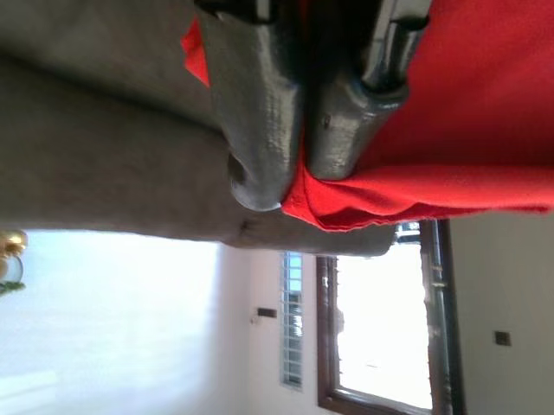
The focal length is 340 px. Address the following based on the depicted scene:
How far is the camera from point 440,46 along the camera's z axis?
0.286 ft

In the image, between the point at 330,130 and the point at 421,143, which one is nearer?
the point at 330,130

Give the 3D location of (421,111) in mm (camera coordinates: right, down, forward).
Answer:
(37, -25, 90)

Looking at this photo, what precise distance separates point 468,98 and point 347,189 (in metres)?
0.04

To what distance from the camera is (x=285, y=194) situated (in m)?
0.08

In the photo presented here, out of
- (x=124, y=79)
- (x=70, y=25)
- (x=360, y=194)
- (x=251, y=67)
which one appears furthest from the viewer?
(x=124, y=79)

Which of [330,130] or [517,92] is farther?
[517,92]

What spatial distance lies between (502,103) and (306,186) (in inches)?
2.39

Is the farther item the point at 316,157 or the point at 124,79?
the point at 124,79

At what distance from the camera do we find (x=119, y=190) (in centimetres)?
52.3

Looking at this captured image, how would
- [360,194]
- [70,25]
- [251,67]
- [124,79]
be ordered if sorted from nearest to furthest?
1. [251,67]
2. [360,194]
3. [70,25]
4. [124,79]

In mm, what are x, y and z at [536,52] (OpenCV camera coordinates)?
(68, -41, 90)

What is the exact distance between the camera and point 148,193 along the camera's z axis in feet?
1.84

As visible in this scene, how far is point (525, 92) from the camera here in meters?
0.09

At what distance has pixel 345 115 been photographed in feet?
0.20

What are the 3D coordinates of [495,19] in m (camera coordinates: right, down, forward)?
(0.055, -0.047, 0.086)

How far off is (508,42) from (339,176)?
6.1 centimetres

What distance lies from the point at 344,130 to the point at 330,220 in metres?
0.03

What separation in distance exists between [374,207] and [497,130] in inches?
1.71

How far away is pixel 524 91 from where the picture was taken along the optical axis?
9.3 centimetres

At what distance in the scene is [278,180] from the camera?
7.5 cm

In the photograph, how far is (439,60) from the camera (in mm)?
89

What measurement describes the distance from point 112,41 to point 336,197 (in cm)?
53.8
